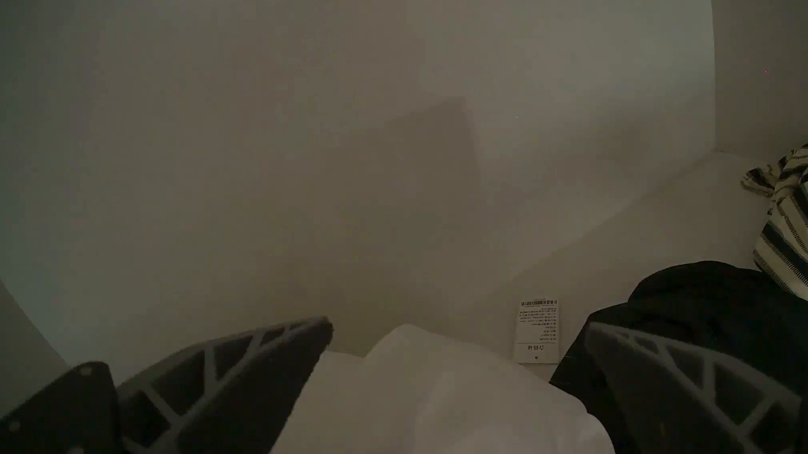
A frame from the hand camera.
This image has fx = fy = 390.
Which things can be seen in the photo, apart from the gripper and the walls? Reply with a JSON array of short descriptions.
["crumpled white material", "white tag with printed text and a barcode", "black soft-looking item", "cloth with dark and light stripes"]

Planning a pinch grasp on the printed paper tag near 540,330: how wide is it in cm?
5

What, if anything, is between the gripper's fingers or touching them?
Possibly white, sheet-like material

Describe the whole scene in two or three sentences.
A dim view looks into a plain, pale-walled space, with two dark, ribbed gripper fingers at the bottom corners. Crumpled white material lies between the fingers, with a small white printed tag just beyond it. To the right are a black, soft-looking item and a striped cloth.

